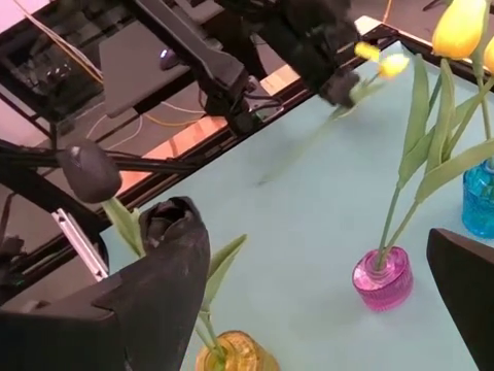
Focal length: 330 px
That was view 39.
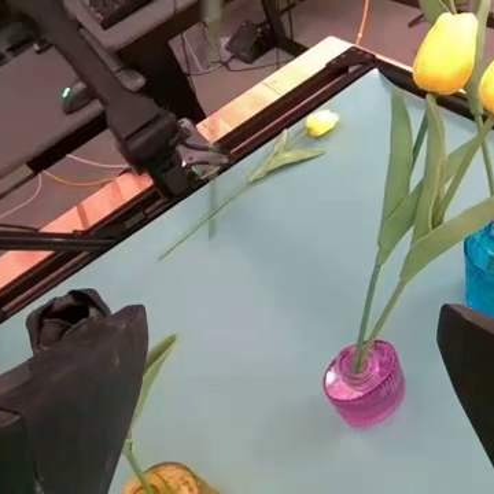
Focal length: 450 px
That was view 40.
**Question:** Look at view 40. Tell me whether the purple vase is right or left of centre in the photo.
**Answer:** Right.

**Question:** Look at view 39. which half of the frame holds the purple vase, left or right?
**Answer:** Right.

